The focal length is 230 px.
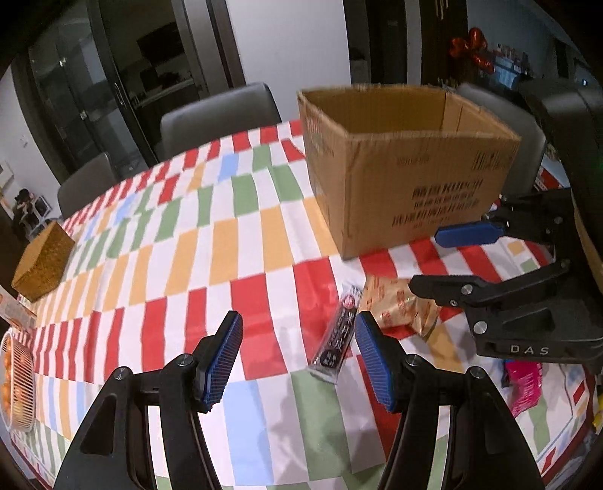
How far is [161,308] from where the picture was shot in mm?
252

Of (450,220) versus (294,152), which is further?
(294,152)

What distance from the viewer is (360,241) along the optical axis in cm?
23.0

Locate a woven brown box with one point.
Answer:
[43,260]

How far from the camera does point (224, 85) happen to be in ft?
3.351

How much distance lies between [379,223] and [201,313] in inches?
8.40

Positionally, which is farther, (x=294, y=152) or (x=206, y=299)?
(x=294, y=152)

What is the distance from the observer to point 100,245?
1.183 ft

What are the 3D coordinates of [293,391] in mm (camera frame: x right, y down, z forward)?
(-5, 121, 183)

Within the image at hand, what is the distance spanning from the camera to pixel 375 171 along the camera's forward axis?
0.520 feet

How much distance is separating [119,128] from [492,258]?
6.101 feet

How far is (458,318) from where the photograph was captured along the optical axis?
0.194 m

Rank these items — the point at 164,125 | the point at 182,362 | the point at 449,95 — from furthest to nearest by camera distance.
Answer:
the point at 164,125, the point at 449,95, the point at 182,362

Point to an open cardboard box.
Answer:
(411, 181)

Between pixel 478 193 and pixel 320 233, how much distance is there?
20.6cm

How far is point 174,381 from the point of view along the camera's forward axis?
6.4 centimetres

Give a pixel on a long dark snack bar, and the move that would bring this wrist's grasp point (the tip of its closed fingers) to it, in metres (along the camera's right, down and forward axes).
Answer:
(339, 332), offset (0.036, 0.032, 0.064)

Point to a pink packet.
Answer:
(524, 381)

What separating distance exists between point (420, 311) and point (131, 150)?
178.1 cm

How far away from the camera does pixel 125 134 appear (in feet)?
3.497

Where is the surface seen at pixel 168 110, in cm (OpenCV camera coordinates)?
(-177.9, -199.9, 233.5)
